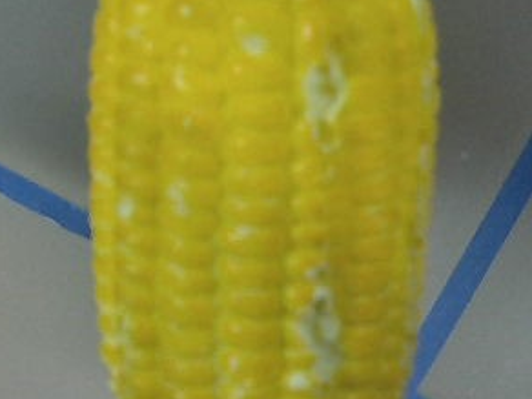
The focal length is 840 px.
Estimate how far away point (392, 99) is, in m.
0.108
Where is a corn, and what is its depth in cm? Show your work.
Position in the image: (266, 93)
Endpoints: (93, 229), (425, 229)
Size in the image = 425 − 93 = 332 px
Actual size ≈ 4.5 cm
Distance = focal length × actual size ÷ size in the image = 840 × 4.5 ÷ 332 = 11.4 cm
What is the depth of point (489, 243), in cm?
29.4
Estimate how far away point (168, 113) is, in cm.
10.7
